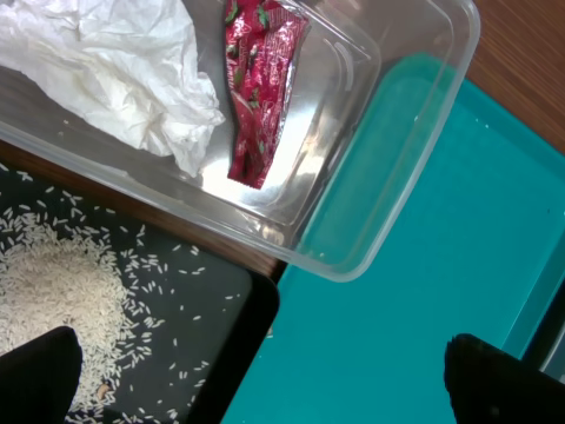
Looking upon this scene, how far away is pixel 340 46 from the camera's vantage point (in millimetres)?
308

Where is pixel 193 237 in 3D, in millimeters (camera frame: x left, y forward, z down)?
(71, 301, 20)

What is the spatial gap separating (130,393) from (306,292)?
16.8 cm

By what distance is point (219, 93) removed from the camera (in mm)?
280

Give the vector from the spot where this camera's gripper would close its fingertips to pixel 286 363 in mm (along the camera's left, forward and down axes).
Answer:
(-9, 251, 103)

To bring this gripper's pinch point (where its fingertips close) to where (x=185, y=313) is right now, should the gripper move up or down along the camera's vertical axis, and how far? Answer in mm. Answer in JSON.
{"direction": "down", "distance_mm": 49}

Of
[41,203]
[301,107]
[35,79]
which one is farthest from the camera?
[301,107]

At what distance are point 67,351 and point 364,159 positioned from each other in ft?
0.923

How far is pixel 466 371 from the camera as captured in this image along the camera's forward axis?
0.089 m

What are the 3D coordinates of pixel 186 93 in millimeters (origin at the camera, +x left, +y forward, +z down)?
(65, 254, -79)

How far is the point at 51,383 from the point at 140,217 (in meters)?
0.214

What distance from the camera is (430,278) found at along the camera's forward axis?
38.4 centimetres

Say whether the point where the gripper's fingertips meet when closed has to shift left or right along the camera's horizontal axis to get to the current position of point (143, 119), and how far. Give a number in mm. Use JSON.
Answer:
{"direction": "left", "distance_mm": 86}

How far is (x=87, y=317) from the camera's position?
0.915 feet

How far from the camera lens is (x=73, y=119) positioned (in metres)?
0.251

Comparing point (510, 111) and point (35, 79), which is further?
point (510, 111)

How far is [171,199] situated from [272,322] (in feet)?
0.449

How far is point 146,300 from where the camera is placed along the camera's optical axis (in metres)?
0.294

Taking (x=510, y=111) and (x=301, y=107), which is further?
(x=510, y=111)

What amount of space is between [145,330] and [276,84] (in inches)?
8.36

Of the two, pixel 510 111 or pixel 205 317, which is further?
pixel 510 111

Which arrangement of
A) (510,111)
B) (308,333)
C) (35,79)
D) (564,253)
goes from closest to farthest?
(35,79), (308,333), (510,111), (564,253)

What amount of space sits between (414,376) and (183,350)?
9.52 inches

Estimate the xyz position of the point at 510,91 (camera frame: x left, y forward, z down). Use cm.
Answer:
(-22.4, 38.4, -11.9)

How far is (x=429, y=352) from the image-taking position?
1.309 feet

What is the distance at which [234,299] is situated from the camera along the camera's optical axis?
0.319 m

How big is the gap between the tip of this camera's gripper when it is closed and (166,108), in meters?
0.195
